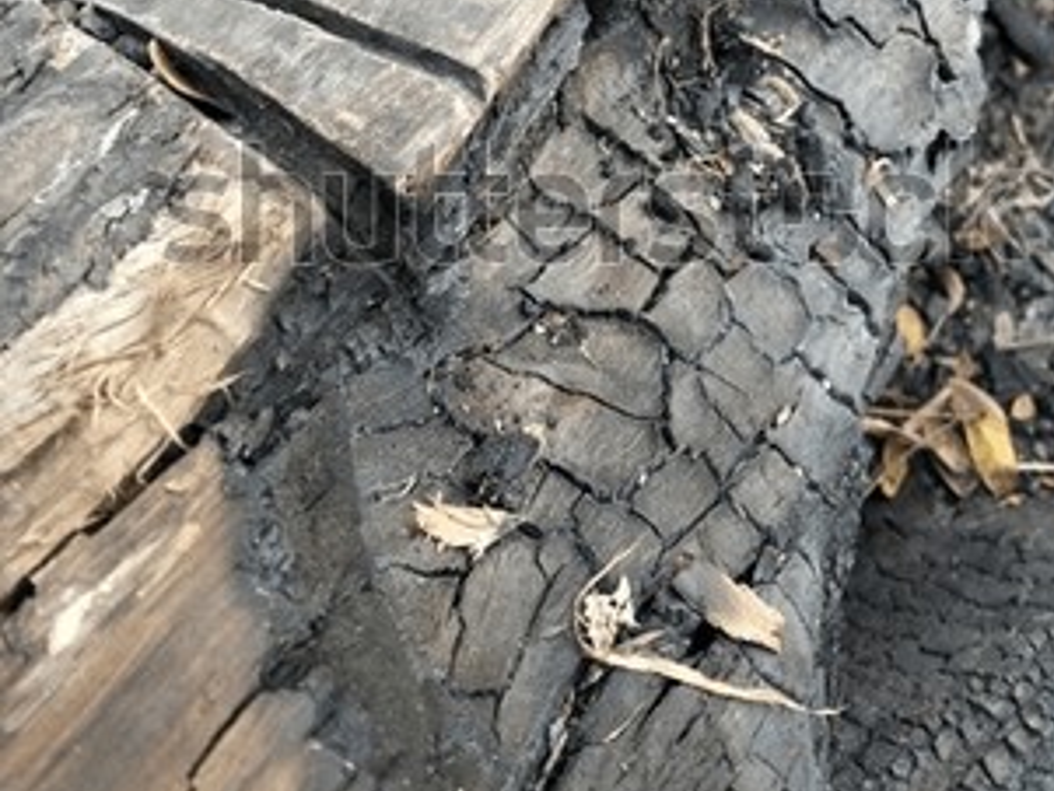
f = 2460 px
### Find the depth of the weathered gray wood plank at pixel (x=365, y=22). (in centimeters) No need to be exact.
About 73 cm from the camera.

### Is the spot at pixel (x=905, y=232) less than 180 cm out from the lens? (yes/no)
yes

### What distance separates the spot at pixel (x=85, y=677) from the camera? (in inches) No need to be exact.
25 in, roughly.

